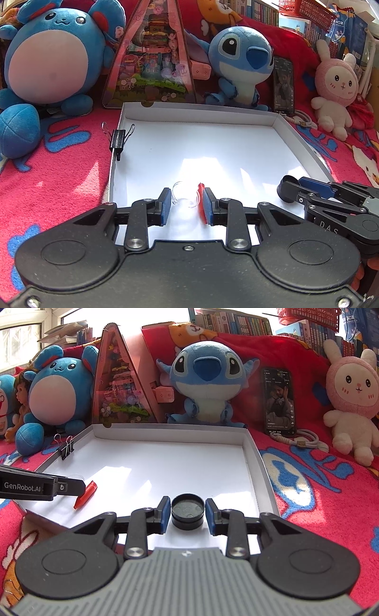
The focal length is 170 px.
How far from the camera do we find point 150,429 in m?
0.308

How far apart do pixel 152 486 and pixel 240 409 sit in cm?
27.8

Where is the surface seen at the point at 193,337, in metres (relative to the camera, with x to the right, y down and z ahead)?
(0.014, -0.284, 0.342)

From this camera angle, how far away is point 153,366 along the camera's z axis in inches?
14.38

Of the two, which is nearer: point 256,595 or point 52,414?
point 256,595

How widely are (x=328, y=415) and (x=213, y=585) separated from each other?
17.63 inches

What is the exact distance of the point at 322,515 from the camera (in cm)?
16.1

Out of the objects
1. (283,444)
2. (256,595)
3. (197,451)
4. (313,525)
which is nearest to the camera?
(256,595)

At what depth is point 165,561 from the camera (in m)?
0.052

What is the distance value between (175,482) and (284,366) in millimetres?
370

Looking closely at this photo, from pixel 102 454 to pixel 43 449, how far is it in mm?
187

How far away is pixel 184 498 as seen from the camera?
180 millimetres

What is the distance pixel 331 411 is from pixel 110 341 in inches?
20.38

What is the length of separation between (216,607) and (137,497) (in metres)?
0.178

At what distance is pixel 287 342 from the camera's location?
0.982ft

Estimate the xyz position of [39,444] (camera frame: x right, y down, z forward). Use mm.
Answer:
(-329, -33, 292)

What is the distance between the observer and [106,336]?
26.5 centimetres

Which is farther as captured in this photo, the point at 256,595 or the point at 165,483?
the point at 165,483

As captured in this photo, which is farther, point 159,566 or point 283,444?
point 283,444

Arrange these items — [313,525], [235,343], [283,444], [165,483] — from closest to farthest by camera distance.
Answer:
[313,525]
[165,483]
[283,444]
[235,343]

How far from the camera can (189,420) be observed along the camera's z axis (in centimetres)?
33.3

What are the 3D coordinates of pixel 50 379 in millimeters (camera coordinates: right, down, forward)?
(-319, -185, 287)

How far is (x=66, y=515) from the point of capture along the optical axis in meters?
0.166
